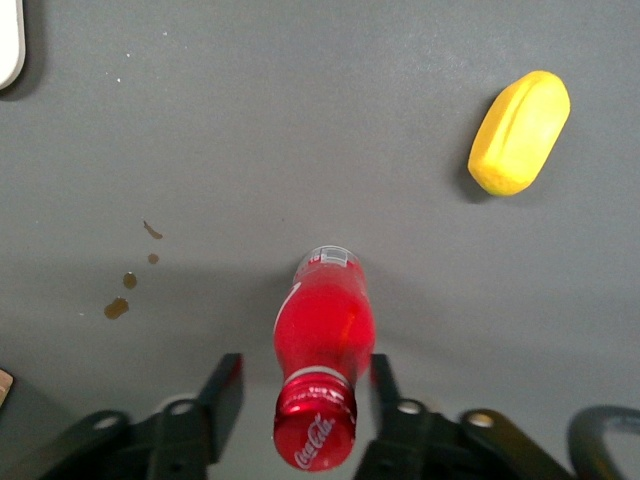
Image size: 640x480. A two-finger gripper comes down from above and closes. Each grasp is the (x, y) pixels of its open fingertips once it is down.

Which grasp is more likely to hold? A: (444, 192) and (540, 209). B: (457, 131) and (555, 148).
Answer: B

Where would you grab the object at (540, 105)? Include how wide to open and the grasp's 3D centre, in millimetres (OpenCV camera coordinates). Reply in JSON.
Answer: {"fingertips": [[464, 113], [553, 155]], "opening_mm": 70, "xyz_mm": [129, -74, 267]}

